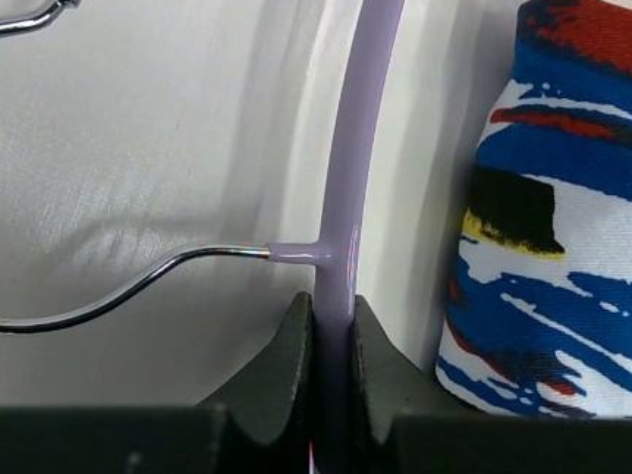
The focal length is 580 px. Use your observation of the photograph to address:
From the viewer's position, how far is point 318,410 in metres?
0.121

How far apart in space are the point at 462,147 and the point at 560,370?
7.8cm

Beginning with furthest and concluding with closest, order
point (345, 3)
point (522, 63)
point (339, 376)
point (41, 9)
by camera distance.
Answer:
point (522, 63), point (345, 3), point (339, 376), point (41, 9)

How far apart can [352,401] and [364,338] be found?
13 mm

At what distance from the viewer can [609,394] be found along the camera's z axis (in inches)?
6.03

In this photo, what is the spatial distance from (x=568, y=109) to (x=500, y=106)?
0.023 m

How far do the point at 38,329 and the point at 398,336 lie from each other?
4.12 inches

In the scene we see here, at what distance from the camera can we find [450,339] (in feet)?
0.567

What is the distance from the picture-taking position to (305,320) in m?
0.130

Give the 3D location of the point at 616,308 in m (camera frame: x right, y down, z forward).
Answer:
(0.080, 0.019, 0.149)

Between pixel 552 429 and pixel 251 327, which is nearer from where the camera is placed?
pixel 552 429

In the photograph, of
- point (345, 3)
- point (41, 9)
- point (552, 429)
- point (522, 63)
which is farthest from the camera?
point (522, 63)

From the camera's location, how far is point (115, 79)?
11.3 centimetres

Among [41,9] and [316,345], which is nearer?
[41,9]

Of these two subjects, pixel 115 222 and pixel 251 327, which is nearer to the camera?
pixel 115 222

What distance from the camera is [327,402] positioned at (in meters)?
0.122

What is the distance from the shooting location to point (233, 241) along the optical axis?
0.443 ft

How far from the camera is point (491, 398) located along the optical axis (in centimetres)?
16.3

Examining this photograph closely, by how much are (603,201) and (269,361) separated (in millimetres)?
102

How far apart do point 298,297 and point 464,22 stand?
104 mm

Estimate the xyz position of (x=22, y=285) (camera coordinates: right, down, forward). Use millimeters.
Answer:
(-53, 9, 106)

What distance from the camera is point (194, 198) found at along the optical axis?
12.7 centimetres

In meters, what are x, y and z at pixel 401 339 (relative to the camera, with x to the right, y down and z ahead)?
(0.027, 0.032, 0.179)
